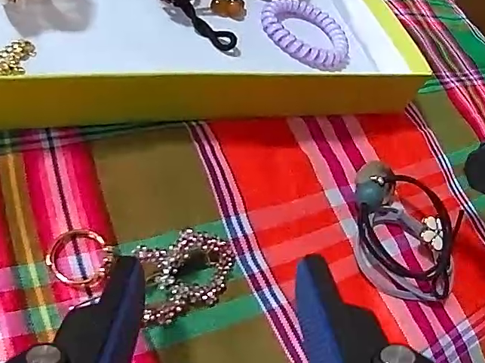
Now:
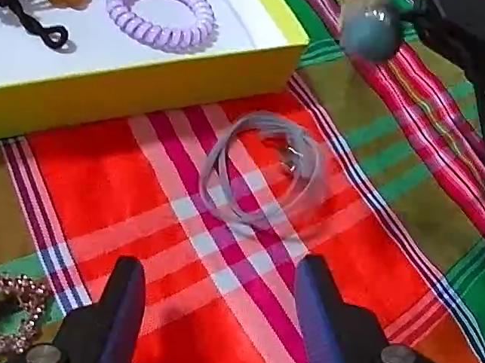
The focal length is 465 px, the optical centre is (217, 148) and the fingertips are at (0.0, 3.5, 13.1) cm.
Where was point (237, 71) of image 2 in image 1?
[370, 91]
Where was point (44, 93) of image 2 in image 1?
[220, 85]
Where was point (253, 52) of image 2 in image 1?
[383, 76]
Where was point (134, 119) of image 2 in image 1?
[292, 119]
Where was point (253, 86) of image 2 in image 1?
[380, 105]
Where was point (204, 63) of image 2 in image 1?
[346, 80]
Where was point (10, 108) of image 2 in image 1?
[189, 94]
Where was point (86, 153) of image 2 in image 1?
[255, 141]
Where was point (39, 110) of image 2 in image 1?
[214, 99]
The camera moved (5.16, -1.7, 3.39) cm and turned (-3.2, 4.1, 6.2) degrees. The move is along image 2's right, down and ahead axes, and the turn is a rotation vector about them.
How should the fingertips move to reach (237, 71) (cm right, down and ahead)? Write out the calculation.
Match in image 1: (370, 91)
Lens distortion: too large to triangulate
Estimated depth ≈ 18.9 cm
Right of the camera = (x - centre x) · depth / focal length = (237 - 217) · 18.9 / 465 = 0.8 cm
Down from the camera = (y - centre y) · depth / focal length = (71 - 148) · 18.9 / 465 = -3.1 cm
From the fingertips = (right, down, depth) - fingertips = (0.8, -3.1, 18.9) - (0.0, 3.5, 13.1) = (0.8, -6.6, 5.8) cm
Would the fingertips close on that exact spot? no
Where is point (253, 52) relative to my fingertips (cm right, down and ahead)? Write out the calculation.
Match in image 1: (383, 76)
Lens distortion: too large to triangulate
Estimated depth ≈ 18.3 cm
Right of the camera = (x - centre x) · depth / focal length = (253 - 217) · 18.3 / 465 = 1.4 cm
Down from the camera = (y - centre y) · depth / focal length = (52 - 148) · 18.3 / 465 = -3.8 cm
From the fingertips = (right, down, depth) - fingertips = (1.4, -3.8, 18.3) - (0.0, 3.5, 13.1) = (1.4, -7.3, 5.2) cm
Would the fingertips close on that exact spot? no
